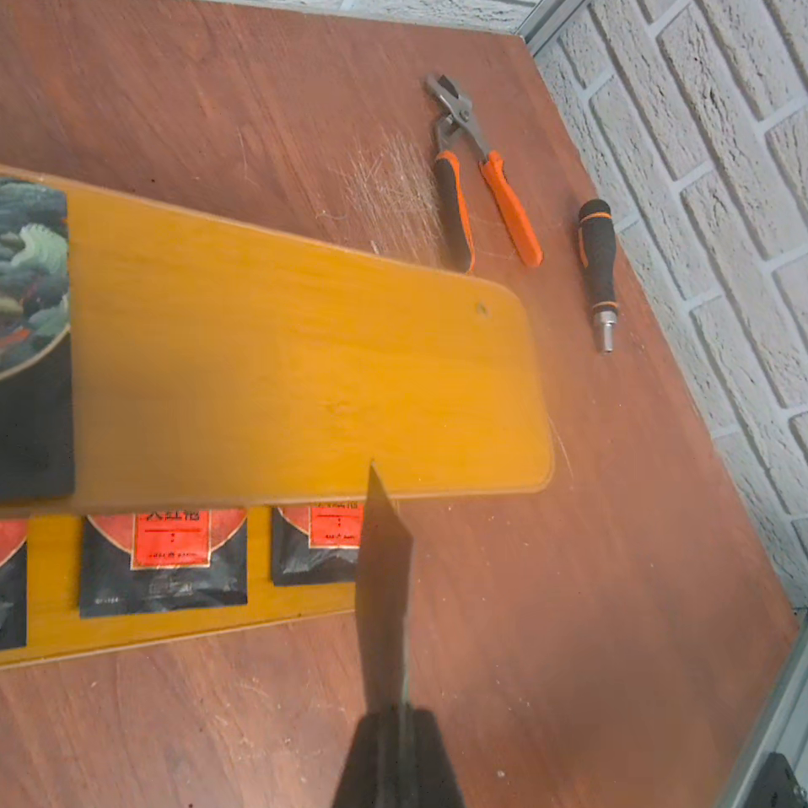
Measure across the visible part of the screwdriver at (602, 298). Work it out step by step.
Physical span ≈ 15.1 cm
Opposite edges: (593, 199), (607, 353)
Apparent span = √((607 − 593)² + (353 − 199)²) = 155 px
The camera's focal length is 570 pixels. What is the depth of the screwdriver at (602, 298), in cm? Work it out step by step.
Depth = focal length × physical span ÷ apparent span = 570 × 15.1 ÷ 155 = 55.5 cm
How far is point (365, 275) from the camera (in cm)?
23.2
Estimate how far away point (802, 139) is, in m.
0.549
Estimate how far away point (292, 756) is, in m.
0.304
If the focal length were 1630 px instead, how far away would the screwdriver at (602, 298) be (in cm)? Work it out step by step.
Depth = focal length × physical span ÷ apparent span = 1630 × 15.1 ÷ 155 = 158.8 cm
